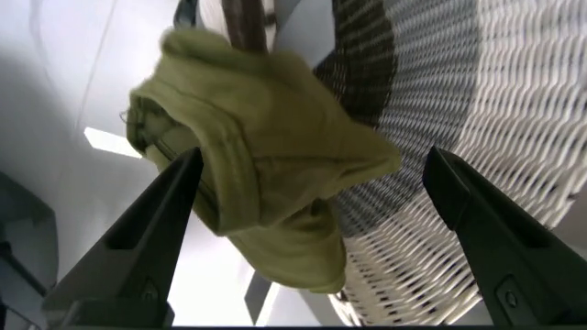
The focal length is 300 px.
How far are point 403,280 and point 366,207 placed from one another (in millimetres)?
128

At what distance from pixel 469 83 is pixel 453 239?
7.87 inches

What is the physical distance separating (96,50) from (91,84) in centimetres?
5.6

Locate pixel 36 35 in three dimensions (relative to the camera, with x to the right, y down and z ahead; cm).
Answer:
(-39.2, -20.1, 45.3)

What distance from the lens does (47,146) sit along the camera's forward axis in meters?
0.49

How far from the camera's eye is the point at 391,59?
1.621ft

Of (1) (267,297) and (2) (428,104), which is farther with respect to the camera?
(1) (267,297)

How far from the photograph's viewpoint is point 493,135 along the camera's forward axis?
1.105 ft

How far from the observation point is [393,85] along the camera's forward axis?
19.42 inches

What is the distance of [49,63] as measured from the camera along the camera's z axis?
0.47 m

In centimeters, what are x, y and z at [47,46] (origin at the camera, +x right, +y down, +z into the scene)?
(-38.2, -18.7, 46.0)

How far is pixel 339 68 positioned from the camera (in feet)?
1.83

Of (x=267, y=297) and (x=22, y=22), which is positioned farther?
(x=267, y=297)

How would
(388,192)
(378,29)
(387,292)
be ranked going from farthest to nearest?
(378,29), (388,192), (387,292)

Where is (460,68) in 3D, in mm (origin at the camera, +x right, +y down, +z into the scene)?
(221, -126, 382)

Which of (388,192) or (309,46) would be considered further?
(309,46)

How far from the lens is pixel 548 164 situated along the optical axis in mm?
281

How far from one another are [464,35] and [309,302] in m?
0.48

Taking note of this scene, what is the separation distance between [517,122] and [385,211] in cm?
17.8

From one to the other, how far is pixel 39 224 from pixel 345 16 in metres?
0.62

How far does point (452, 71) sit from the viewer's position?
1.287ft

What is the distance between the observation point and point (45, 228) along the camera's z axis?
0.48 metres

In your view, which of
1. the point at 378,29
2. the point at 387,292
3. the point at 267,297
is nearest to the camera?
the point at 387,292
